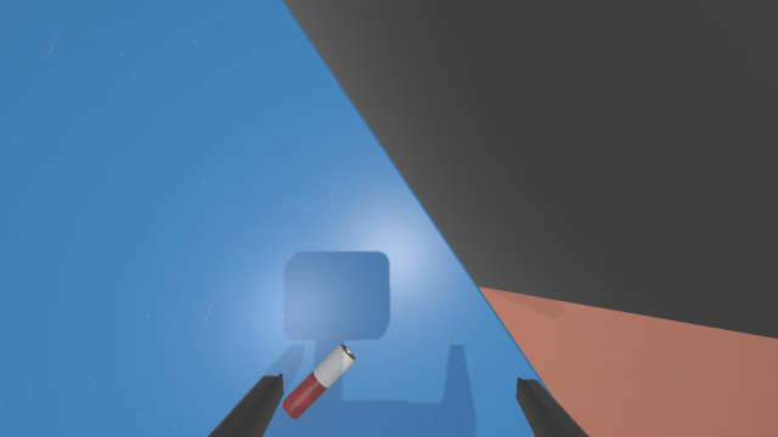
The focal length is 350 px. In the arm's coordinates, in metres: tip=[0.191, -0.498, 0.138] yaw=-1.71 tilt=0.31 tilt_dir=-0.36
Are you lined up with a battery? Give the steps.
Battery: pixel (319, 381)
Where the gripper would land: (388, 335)
Error right in the image: about -0.043 m
Error up in the image: about -0.025 m
Image right, in the arm's axes = (cos(yaw), sin(yaw)) = (cos(-1.71), sin(-1.71)) = (-0.139, -0.990)
Image up, in the arm's axes = (-sin(yaw), cos(yaw)) = (0.990, -0.139)
Move = error right * image right + error up * image up = -0.043 * (-0.139, -0.990) + (-0.025) * (0.990, -0.139) = (-0.019, 0.046) m
Target = tip + move = (0.191, -0.498) + (-0.019, 0.046) = (0.172, -0.452) m
Length of the move = sqrt((-0.019)^2 + 0.046^2) = 0.050 m
Lined up (within 0.02 m)? 0.050 >= 0.02, so no
